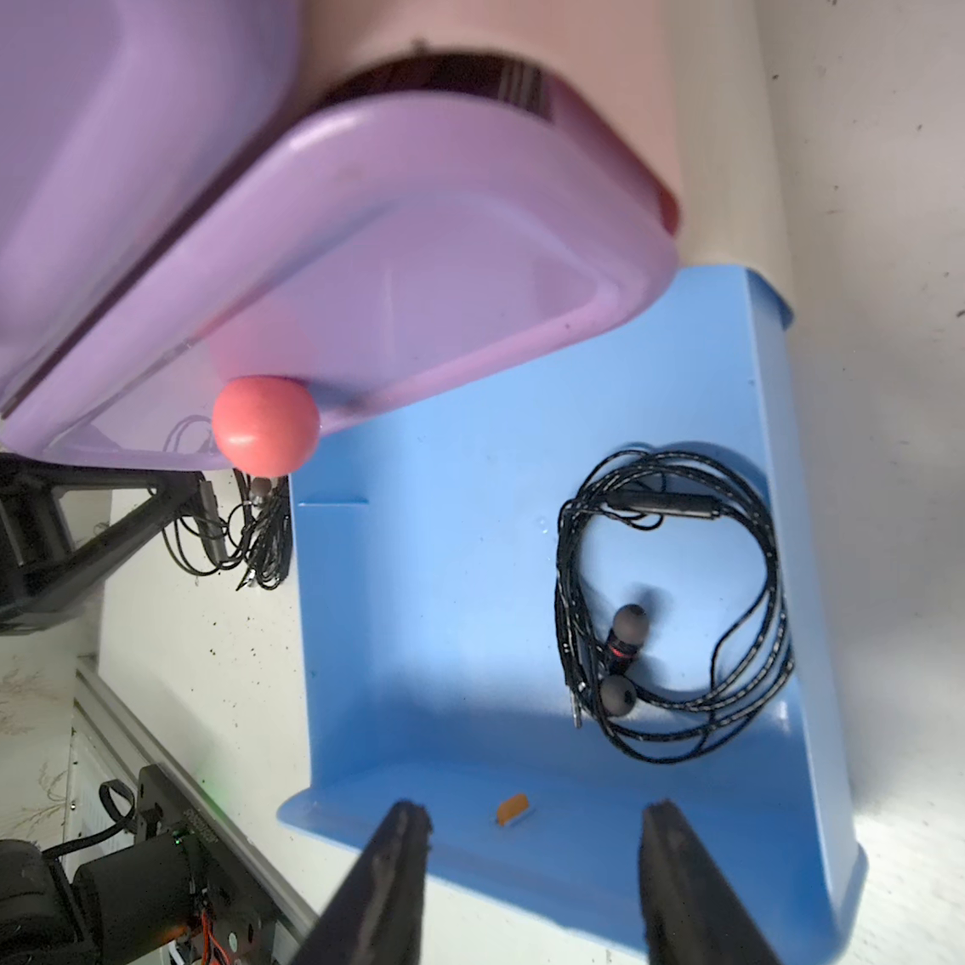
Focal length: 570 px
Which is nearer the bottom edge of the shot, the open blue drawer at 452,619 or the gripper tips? the gripper tips
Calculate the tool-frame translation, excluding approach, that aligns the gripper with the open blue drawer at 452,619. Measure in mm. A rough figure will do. left 31, down 63
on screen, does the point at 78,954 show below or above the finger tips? below
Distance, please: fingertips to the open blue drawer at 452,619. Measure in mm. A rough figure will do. 155
